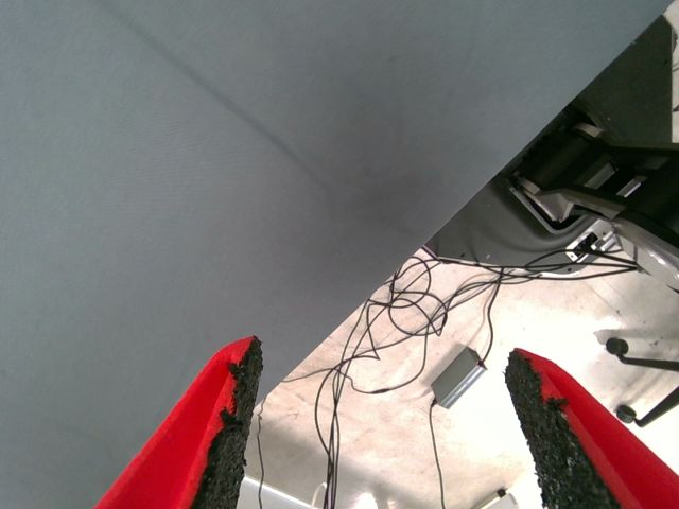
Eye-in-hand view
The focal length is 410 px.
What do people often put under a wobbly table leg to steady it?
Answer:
A folded piece of paper or card
Give the depth of point [455, 405] relative to the camera. Give it in m. Round it. Digits only.
Answer:
1.58
how far between the small grey box near [459, 379] and point [451, 481]
Give it in m. Round it. Digits only.
Answer:
0.68
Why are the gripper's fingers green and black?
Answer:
They're red and black, not green.
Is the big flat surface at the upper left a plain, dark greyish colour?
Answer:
Yes, it is.
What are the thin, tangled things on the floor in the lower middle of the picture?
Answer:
Black cables
Order point [250, 177] and the small grey box near [459, 379] by distance to the camera: which is closest?
Answer:
point [250, 177]
